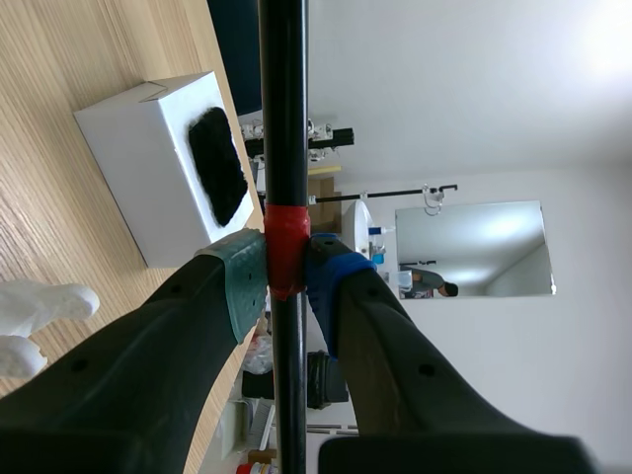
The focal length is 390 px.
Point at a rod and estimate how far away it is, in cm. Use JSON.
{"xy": [283, 110], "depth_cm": 9.9}
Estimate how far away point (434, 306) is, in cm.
253.7
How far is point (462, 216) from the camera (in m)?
2.68
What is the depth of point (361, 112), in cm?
209.0
